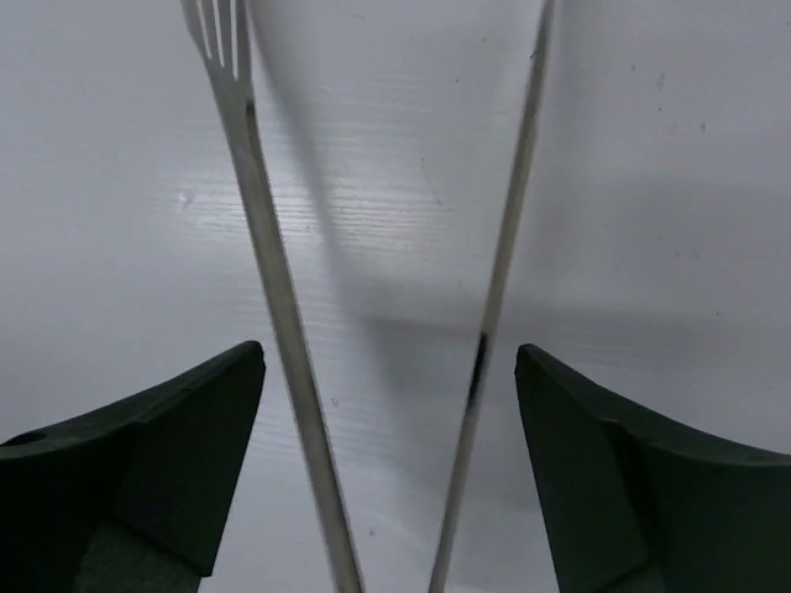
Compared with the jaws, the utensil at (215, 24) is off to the left.
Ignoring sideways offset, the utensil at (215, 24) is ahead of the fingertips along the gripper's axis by 13.1 centimeters.
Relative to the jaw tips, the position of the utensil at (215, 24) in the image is higher.
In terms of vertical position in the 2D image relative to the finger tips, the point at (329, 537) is further down.
